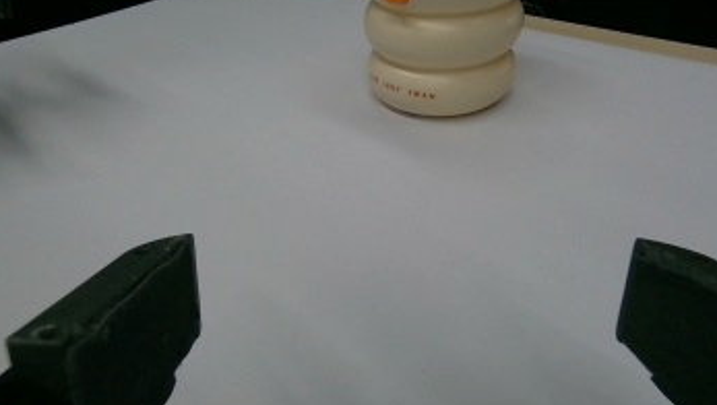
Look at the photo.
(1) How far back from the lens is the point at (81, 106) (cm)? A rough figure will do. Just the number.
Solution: 36
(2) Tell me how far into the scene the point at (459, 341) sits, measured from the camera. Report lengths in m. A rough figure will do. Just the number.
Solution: 0.17
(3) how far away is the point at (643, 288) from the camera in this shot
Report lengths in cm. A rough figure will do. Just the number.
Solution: 8
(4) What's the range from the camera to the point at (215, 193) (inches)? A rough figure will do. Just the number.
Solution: 10
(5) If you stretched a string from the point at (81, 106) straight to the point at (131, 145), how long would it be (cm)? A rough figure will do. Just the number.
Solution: 9
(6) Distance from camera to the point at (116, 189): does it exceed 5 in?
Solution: Yes
